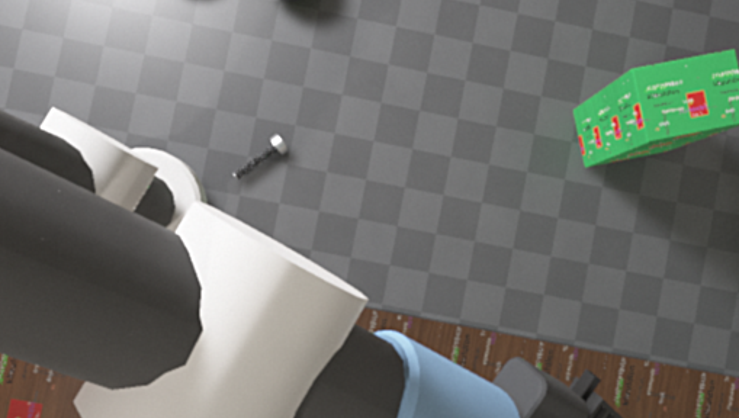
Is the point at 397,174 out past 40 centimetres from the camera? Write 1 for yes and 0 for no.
1
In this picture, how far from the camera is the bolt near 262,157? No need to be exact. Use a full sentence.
The distance between the lens and the bolt near 262,157 is 73 centimetres.
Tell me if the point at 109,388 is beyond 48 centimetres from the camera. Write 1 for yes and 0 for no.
0
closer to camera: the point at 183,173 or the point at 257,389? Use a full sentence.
Of the point at 183,173 and the point at 257,389, the camera is closer to the point at 257,389.
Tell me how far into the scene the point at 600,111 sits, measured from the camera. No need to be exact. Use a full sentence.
In camera coordinates, the point at 600,111 has a depth of 67 centimetres.
